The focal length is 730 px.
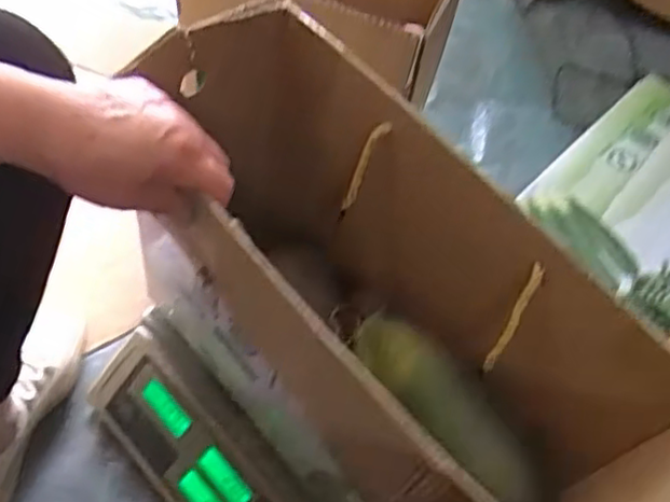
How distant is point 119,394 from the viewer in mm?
676

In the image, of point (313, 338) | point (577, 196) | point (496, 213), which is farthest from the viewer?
point (577, 196)

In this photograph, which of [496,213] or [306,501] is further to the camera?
[306,501]

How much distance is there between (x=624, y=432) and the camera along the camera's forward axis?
451mm

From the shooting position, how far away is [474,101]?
3.387 feet

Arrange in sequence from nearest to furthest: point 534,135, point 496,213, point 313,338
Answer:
point 313,338, point 496,213, point 534,135

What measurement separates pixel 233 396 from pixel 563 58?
2.349 feet

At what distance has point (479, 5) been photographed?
1067mm

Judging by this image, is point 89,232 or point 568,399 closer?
point 568,399

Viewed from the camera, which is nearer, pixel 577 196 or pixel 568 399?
pixel 568 399

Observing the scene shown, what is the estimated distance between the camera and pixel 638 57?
3.523 feet

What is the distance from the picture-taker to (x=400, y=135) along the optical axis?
0.48 metres

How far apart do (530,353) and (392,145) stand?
0.532 feet

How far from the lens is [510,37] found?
104.8cm

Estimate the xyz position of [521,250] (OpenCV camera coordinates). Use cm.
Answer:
(11.0, 0.0, 45.3)

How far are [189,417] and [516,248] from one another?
340 mm

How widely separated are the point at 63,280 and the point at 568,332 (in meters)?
0.56

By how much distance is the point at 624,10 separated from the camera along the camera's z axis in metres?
1.13

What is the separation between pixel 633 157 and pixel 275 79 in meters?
0.43

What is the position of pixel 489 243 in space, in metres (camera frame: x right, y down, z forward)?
(0.097, -0.004, 0.479)

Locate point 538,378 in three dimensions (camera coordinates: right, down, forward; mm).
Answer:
(130, 83, 486)

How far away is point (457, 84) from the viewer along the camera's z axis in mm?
1042

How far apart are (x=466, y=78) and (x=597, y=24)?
205 mm
